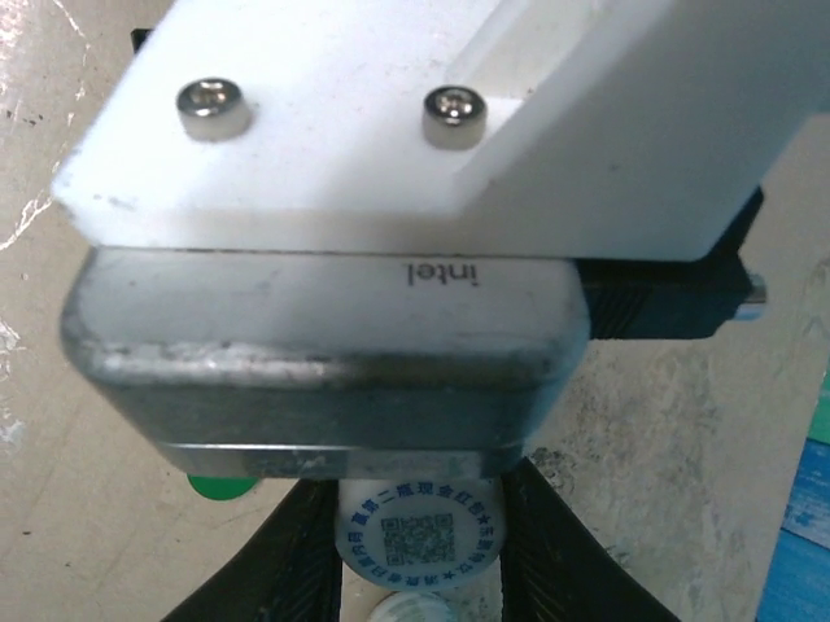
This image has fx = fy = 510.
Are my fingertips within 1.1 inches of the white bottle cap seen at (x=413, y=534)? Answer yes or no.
Yes
